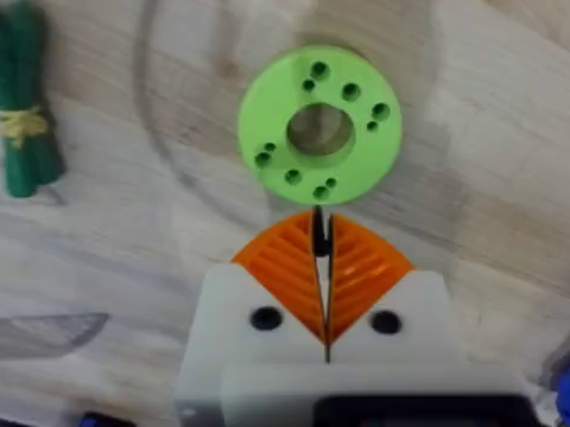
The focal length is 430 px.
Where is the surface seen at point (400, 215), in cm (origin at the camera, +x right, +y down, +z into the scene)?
(7.6, 0.1, 28.0)

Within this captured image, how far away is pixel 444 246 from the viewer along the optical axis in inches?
11.47

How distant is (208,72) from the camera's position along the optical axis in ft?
0.78

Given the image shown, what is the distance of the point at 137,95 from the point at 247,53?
6.6 centimetres

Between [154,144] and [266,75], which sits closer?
[266,75]

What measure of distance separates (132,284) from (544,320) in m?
0.31

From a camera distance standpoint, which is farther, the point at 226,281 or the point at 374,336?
the point at 226,281

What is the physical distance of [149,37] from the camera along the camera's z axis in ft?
0.75

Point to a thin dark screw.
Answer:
[321, 231]

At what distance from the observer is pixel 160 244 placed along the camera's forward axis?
0.30 meters

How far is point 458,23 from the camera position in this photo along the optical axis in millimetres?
219

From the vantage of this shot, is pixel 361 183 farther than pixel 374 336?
Yes

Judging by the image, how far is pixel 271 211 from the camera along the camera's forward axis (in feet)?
0.92

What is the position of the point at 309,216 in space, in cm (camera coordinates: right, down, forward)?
(1.0, 0.1, 18.4)

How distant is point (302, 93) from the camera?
0.723ft

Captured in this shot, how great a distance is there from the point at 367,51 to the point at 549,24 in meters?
0.10

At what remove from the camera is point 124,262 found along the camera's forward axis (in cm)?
30.5

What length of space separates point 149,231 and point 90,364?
0.469ft
